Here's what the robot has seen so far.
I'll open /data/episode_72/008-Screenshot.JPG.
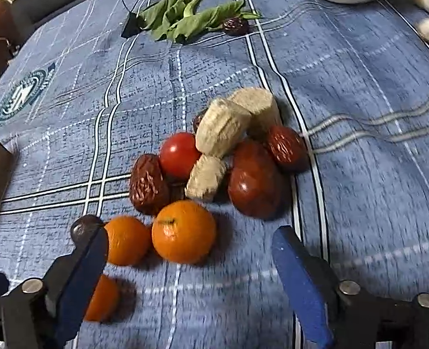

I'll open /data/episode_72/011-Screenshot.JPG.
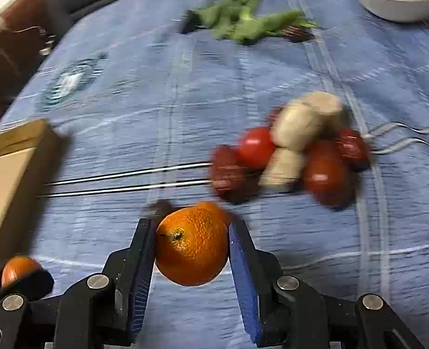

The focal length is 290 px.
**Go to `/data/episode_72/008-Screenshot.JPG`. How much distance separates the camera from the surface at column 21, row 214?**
23.0 cm

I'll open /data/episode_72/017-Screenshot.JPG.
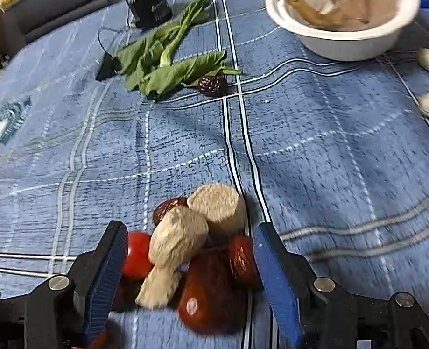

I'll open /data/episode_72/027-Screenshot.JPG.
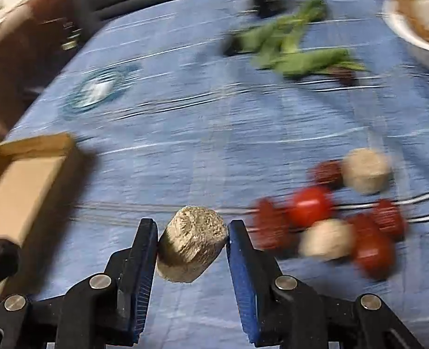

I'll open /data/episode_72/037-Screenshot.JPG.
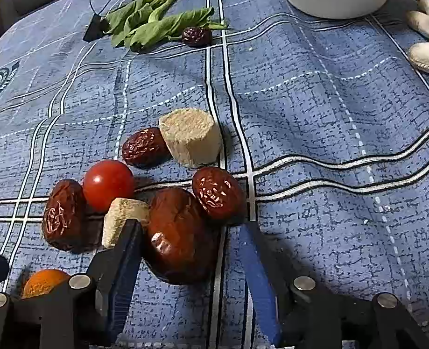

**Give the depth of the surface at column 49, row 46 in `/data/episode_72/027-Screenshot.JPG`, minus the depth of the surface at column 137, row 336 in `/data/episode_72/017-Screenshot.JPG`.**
123.0 cm

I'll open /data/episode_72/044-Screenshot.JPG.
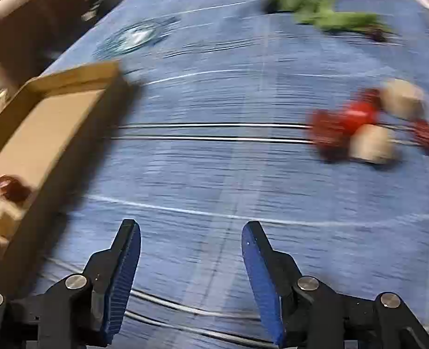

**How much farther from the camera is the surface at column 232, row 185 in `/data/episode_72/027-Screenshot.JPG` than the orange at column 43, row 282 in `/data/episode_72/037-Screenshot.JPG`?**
12.6 cm

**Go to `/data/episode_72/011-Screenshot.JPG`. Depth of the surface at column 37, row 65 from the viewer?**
130.5 cm

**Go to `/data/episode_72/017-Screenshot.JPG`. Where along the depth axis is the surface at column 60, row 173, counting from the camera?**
24.8 cm

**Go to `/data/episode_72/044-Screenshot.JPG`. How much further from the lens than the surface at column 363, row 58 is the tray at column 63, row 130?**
6.2 cm

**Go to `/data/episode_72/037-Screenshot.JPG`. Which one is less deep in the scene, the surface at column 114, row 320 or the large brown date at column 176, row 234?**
The surface at column 114, row 320

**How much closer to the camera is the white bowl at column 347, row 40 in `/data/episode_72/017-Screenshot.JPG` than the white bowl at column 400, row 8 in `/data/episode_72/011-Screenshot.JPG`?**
3.1 cm

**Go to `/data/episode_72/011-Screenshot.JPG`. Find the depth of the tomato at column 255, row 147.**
19.2 cm

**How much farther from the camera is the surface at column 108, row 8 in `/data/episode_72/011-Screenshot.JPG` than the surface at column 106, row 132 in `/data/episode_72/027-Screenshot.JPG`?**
24.3 cm

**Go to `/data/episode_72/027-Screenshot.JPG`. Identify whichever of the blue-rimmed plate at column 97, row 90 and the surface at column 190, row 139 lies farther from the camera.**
The blue-rimmed plate at column 97, row 90

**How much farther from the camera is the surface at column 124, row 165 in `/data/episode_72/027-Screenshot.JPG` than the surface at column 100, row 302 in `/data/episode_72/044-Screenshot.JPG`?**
22.6 cm

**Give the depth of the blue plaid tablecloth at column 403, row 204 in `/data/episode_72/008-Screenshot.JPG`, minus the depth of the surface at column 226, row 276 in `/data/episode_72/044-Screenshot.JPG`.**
-3.9 cm

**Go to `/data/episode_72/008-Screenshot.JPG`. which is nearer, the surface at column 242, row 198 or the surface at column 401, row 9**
The surface at column 242, row 198

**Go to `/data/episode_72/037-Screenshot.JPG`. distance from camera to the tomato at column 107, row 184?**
14.0 cm

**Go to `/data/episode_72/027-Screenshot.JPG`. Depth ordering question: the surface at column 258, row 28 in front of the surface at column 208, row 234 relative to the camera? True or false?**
False

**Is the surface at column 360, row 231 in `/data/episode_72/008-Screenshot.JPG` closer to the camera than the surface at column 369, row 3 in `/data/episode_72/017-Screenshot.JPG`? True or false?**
True

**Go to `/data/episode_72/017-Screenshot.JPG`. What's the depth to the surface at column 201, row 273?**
14.4 cm

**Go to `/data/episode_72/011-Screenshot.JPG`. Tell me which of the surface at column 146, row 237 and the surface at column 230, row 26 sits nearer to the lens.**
The surface at column 146, row 237

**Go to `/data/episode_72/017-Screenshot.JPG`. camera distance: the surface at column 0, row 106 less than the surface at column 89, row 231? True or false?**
False

